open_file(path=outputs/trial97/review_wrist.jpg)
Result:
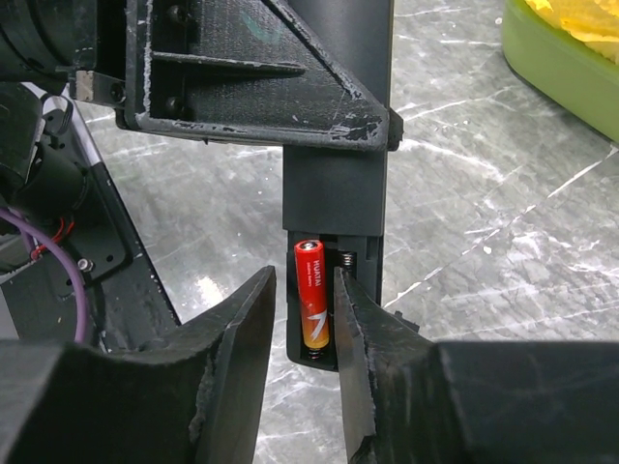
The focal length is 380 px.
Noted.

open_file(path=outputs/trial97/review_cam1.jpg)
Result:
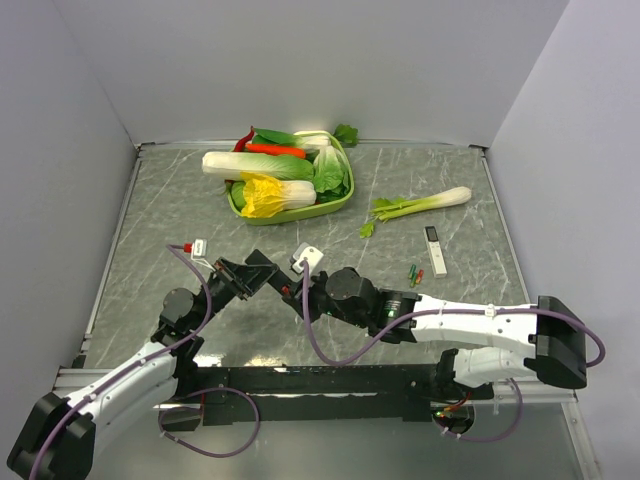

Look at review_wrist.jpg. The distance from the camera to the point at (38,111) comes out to 0.284 metres.
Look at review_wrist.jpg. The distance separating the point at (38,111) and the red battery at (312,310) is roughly 0.279 metres.
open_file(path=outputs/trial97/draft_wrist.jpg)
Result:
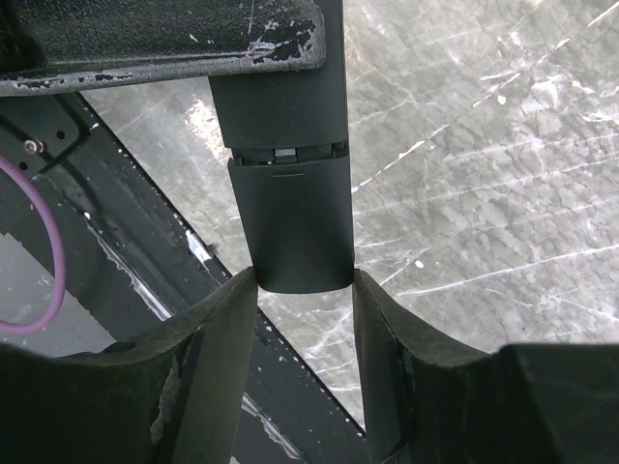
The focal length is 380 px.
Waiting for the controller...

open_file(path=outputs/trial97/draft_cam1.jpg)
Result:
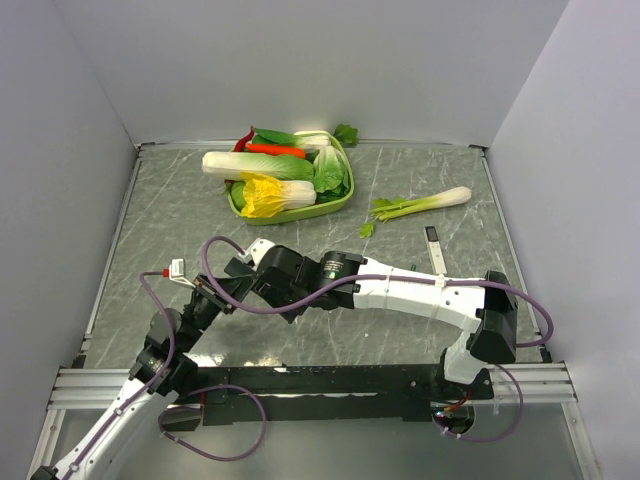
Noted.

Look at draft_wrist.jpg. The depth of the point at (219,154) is 0.296 metres.
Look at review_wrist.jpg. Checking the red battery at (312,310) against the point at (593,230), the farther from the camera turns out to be the point at (593,230).
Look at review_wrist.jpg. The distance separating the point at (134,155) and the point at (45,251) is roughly 0.122 metres.
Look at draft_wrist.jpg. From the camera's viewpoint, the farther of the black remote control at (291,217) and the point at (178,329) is the black remote control at (291,217).
